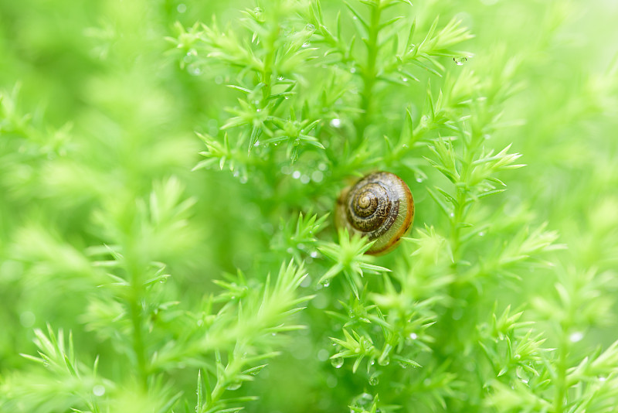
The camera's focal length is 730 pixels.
lens-to-snail shell seen at (377, 210) distance	12 cm.
